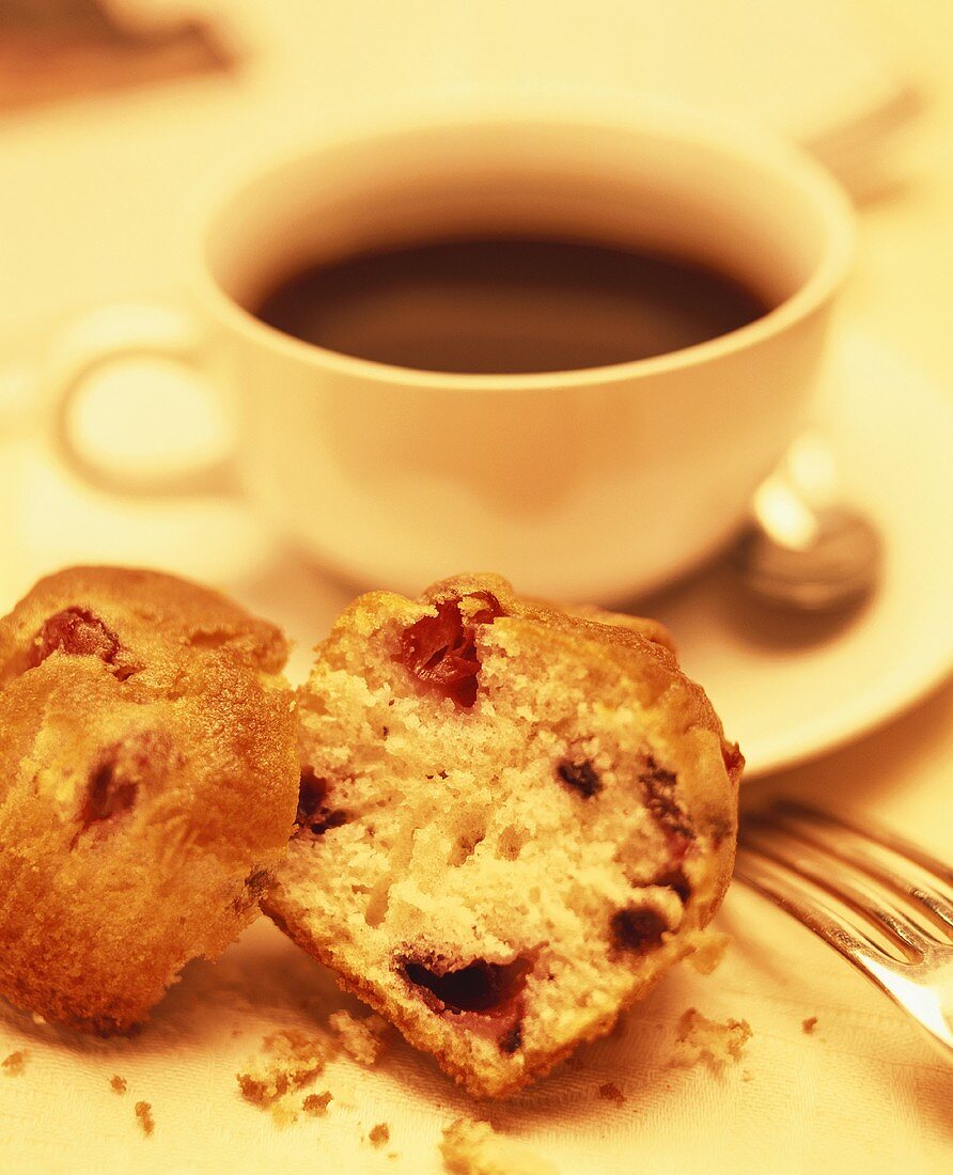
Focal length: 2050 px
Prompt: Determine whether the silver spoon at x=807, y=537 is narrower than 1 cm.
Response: no

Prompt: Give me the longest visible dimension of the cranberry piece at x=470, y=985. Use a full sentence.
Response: From one end to the other, the cranberry piece at x=470, y=985 is roughly 1.4 cm.

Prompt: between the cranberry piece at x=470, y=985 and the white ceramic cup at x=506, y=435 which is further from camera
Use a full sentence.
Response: Of the cranberry piece at x=470, y=985 and the white ceramic cup at x=506, y=435, the one sitting further away is the white ceramic cup.

